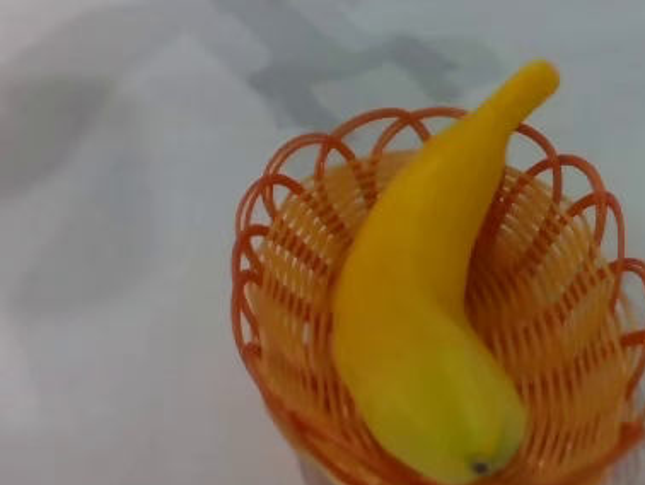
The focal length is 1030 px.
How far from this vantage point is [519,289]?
35.5 cm

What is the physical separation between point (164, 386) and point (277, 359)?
0.049m

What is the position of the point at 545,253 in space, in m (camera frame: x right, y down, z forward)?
(0.078, 0.004, 0.357)

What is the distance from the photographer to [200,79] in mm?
521

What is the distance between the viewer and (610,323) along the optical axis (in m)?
0.307

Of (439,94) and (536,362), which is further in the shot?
(439,94)

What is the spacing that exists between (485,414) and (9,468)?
0.149 metres

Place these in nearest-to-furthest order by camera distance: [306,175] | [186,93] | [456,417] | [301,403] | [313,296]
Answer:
[456,417] → [301,403] → [313,296] → [306,175] → [186,93]

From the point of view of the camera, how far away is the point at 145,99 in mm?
507

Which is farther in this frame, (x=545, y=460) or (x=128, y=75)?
(x=128, y=75)

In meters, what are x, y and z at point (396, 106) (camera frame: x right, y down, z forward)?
(0.035, -0.064, 0.486)

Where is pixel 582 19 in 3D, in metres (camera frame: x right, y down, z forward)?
(0.140, -0.120, 0.549)

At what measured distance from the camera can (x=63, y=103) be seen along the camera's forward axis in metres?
0.510

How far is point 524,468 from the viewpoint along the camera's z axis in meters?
0.290

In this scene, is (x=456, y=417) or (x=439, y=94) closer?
(x=456, y=417)

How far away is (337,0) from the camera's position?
58.9cm

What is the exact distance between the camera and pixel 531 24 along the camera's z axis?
21.60 inches

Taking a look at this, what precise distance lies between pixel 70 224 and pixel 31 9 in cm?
22.7

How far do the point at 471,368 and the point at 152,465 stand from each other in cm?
10.6

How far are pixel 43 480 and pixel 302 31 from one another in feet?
1.032

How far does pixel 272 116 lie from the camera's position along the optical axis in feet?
1.592

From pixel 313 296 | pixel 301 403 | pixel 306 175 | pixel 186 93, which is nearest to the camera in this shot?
pixel 301 403

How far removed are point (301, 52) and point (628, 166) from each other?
18.9cm
